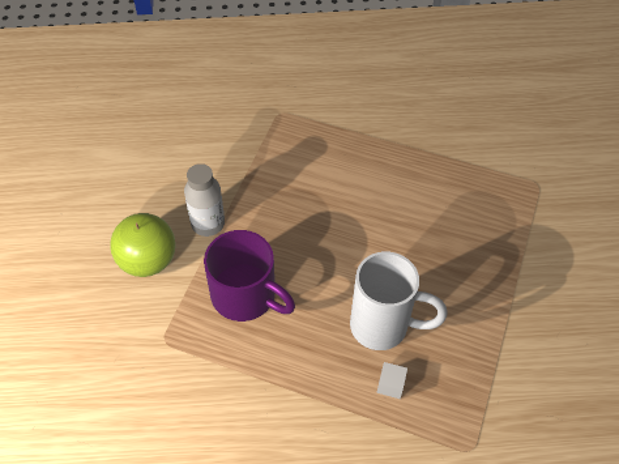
depth from camera for the point at column 81, row 20 -> The point at column 81, row 20 is at a depth of 2.272 m.
What's the depth to the mug at column 388, row 286? -> The camera is separated from the mug at column 388, row 286 by 0.881 m.
What's the depth of the bottle at column 204, row 200 in this frame? -> The bottle at column 204, row 200 is at a depth of 0.900 m.
The point at column 170, row 135 is less than 2 m from camera, true? Reply YES or NO. -> YES
